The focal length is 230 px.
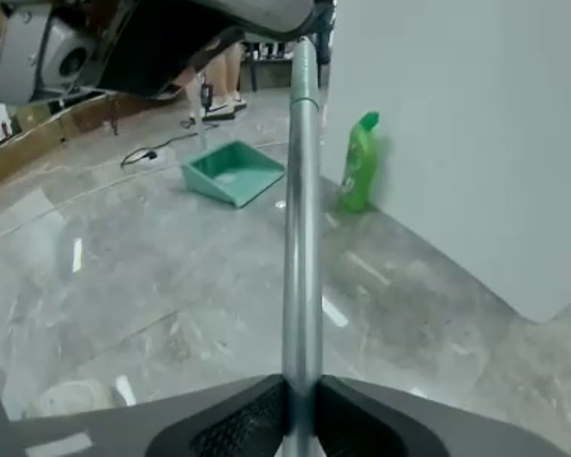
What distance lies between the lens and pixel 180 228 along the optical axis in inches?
20.65

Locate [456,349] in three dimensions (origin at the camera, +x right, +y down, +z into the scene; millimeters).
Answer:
(276, 186, 269)

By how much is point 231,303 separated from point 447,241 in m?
0.464

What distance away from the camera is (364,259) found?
43.0cm

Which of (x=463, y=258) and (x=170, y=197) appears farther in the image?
(x=170, y=197)

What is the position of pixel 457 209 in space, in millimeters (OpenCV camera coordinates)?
(345, -53, 389)

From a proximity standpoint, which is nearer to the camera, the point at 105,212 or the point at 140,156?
the point at 105,212

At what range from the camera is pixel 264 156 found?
736 millimetres

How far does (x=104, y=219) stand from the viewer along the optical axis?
58.3 cm

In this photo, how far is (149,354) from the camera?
0.287 meters

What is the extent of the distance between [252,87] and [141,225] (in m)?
2.567

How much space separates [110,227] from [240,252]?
40.8 centimetres

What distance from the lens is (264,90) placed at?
2.441 meters

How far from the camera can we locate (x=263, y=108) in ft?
5.223

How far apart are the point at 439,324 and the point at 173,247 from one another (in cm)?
54.8

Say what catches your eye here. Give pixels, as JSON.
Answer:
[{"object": "handle", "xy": [301, 224]}]

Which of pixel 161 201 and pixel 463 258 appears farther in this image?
pixel 161 201

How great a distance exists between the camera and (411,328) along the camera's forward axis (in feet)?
1.008
